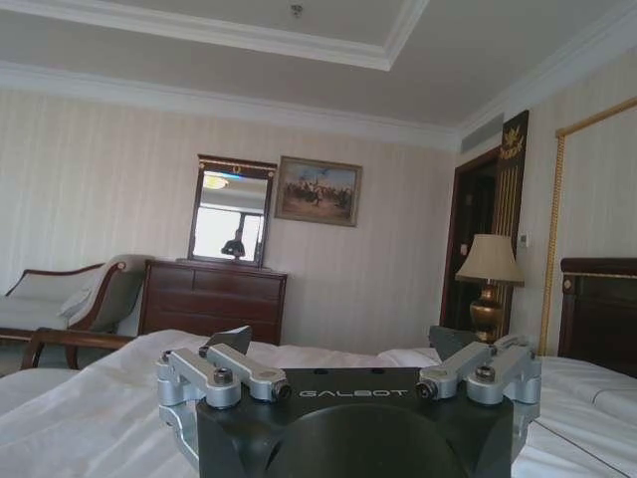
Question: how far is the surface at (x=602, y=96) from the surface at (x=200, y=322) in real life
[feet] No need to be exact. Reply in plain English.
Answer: I'd say 10 ft.

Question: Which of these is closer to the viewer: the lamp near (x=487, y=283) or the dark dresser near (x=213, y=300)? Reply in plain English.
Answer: The lamp is nearer the lens.

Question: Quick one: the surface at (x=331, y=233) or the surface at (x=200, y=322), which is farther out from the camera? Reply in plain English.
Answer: The surface at (x=331, y=233).

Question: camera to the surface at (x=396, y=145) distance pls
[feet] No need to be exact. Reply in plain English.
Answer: 13 ft from the camera.

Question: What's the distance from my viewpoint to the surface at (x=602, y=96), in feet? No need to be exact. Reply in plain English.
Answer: I'd say 7 ft.

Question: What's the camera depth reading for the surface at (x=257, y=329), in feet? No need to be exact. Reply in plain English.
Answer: The depth is 10 ft.

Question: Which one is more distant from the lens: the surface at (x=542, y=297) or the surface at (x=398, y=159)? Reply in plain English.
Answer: Probably the surface at (x=398, y=159).

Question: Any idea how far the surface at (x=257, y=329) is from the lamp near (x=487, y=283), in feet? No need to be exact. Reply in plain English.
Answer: About 6 ft apart.

